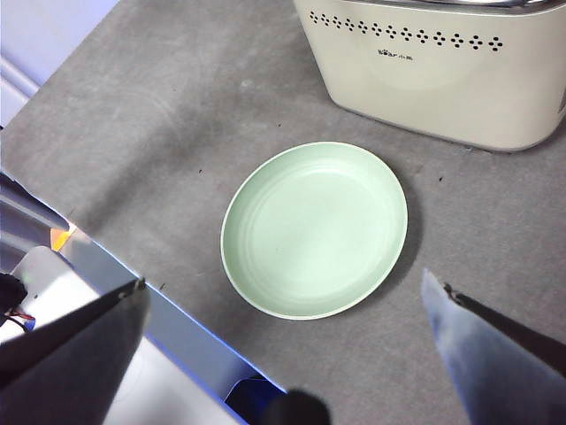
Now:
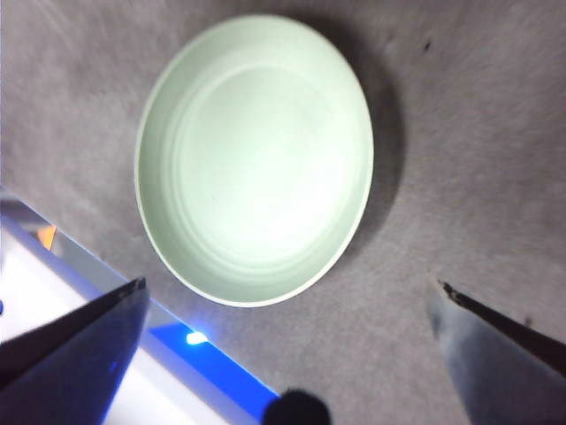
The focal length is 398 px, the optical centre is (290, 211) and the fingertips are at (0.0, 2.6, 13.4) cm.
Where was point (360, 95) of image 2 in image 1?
[400, 194]
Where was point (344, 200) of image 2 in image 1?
[380, 256]
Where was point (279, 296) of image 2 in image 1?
[317, 314]
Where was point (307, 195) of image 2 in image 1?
[351, 253]
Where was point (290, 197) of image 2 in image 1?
[338, 254]
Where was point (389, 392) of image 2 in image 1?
[398, 399]
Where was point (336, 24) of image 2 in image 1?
[385, 158]
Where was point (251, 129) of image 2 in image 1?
[316, 208]
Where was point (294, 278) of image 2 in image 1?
[332, 305]
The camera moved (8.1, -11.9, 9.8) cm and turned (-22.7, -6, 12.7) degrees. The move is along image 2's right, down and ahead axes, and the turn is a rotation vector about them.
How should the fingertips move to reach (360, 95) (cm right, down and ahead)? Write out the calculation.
Same point in image 1: (400, 194)
Lens distortion: small
Corrected for the turn = (400, 194) rotated by (22.7, 6, -12.7) degrees = (436, -13)
Shift in y = -13 - 95 = -108 px
Pixels from centre = -13 - 211 = -224 px
Depth = (focal length * move down - pixels from centre * move ahead) / shift = (398 * (-11.9) - (-224) * 9.8) / (-108) = (-4736.2 - (-2195.2)) / (-108) = -2541 / (-108) = 23.5 cm
Right of the camera = (x - centre x) * depth / focal length = (360 - 290) * 23.5 / 398 = 4.1 cm
Down from the camera = (y - centre y) * depth / focal length = (95 - 211) * 23.5 / 398 = -6.8 cm
From the fingertips = (right, down, depth) - fingertips = (4.1, -6.8, 23.5) - (0.0, 2.6, 13.4) = (4.1, -9.4, 10.1) cm
If I closed now, would that point be between the fingertips? no
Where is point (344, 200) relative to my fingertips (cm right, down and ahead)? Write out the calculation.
Same point in image 1: (380, 256)
Lens distortion: small
Corrected for the turn = (380, 256) rotated by (22.7, 6, -12.7) degrees = (420, 67)
Shift in y = 67 - 200 = -133 px
Pixels from centre = 67 - 211 = -144 px
Depth = (focal length * move down - pixels from centre * move ahead) / shift = (398 * (-11.9) - (-144) * 9.8) / (-133) = (-4736.2 - (-1411.2)) / (-133) = -3325 / (-133) = 25.0 cm
Right of the camera = (x - centre x) * depth / focal length = (344 - 290) * 25.0 / 398 = 3.4 cm
Down from the camera = (y - centre y) * depth / focal length = (200 - 211) * 25.0 / 398 = -0.7 cm
From the fingertips = (right, down, depth) - fingertips = (3.4, -0.7, 25.0) - (0.0, 2.6, 13.4) = (3.4, -3.3, 11.6) cm
If I closed now, would that point be between the fingertips? no
